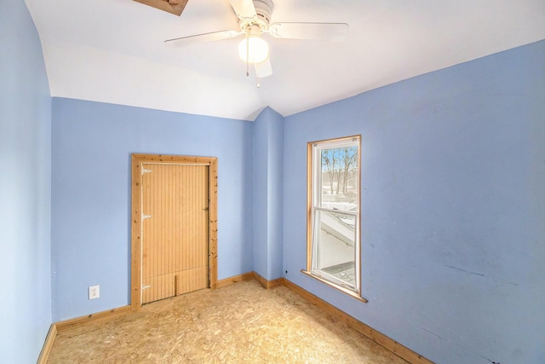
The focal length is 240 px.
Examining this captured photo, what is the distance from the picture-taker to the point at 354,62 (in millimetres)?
2107

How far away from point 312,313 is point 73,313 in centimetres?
254

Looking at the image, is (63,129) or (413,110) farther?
(63,129)

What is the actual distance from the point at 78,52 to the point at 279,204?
2689 mm

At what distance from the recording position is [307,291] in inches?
120

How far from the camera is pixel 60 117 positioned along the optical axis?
2.43m

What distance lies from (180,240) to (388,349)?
2.56 m

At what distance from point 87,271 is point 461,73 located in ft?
12.7

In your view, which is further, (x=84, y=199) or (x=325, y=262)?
(x=325, y=262)

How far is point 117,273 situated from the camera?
106 inches

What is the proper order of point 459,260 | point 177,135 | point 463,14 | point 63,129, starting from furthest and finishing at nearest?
point 177,135, point 63,129, point 459,260, point 463,14

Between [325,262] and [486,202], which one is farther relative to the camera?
[325,262]

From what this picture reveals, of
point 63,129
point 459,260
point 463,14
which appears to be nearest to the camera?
point 463,14

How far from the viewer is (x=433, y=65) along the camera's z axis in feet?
6.10

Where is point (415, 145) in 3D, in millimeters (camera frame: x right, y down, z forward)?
(1201, -307, 2012)

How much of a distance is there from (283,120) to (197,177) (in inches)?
56.8

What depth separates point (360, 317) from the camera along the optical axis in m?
2.42

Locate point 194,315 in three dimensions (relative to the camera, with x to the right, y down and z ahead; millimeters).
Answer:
(-877, 1505, 2705)

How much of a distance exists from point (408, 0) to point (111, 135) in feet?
9.65

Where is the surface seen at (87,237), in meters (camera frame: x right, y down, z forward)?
(-1.96, 0.59, 2.55)

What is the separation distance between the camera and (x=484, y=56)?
5.42 ft

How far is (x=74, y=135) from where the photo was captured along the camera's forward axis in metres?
2.49

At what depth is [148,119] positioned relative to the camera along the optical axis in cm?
287
